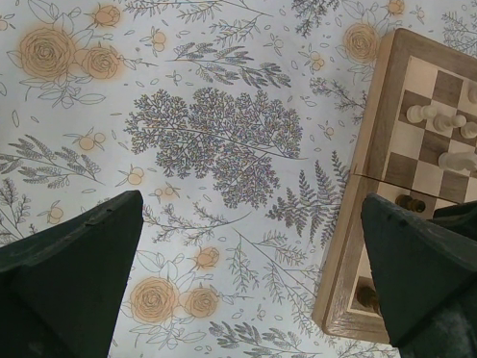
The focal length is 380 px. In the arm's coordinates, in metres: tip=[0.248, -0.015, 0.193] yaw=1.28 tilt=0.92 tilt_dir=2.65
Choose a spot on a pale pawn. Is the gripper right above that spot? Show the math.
Pale pawn: at (418, 114)
Where the gripper would land: (198, 178)
Error right in the picture: about 0.199 m
Error up in the picture: about 0.061 m
Picture right, in the arm's axes = (cos(yaw), sin(yaw)) = (cos(1.28), sin(1.28)) = (0.287, 0.958)
Picture up, in the arm's axes = (-sin(yaw), cos(yaw)) = (-0.958, 0.287)
Move = error right * picture right + error up * picture up = 0.199 * (0.287, 0.958) + 0.061 * (-0.958, 0.287) = (-0.001, 0.208) m
New position = tip + move = (0.248, -0.015) + (-0.001, 0.208) = (0.247, 0.193) m
Distance to move = sqrt((-0.001)^2 + 0.208^2) = 0.208 m
Lined up (within 0.02 m)? 0.208 >= 0.02, so no
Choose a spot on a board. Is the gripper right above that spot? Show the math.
Board: at (418, 70)
Where the gripper would land: (198, 178)
Error right in the picture: about 0.202 m
Error up in the picture: about 0.102 m
Picture right, in the arm's axes = (cos(yaw), sin(yaw)) = (cos(1.28), sin(1.28)) = (0.287, 0.958)
Picture up, in the arm's axes = (-sin(yaw), cos(yaw)) = (-0.958, 0.287)
Move = error right * picture right + error up * picture up = 0.202 * (0.287, 0.958) + 0.102 * (-0.958, 0.287) = (-0.040, 0.223) m
New position = tip + move = (0.248, -0.015) + (-0.040, 0.223) = (0.208, 0.208) m
Distance to move = sqrt((-0.040)^2 + 0.223^2) = 0.227 m
Lined up (within 0.02 m)? 0.227 >= 0.02, so no
